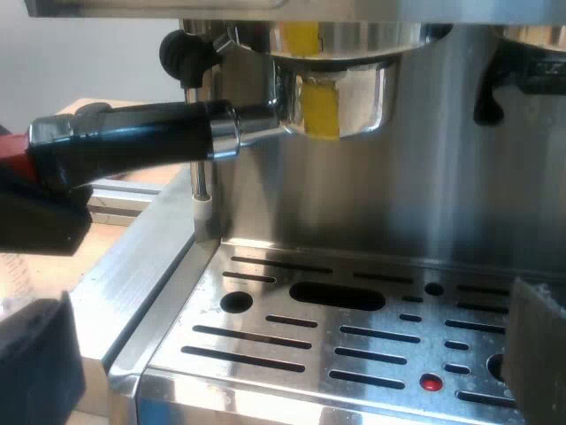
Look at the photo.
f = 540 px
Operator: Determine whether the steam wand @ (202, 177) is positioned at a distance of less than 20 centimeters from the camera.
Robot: No
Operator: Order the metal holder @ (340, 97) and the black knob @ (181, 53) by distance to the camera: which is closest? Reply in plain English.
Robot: The metal holder is nearer.
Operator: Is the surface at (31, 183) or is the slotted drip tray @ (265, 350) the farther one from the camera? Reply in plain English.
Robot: The slotted drip tray @ (265, 350) is further.
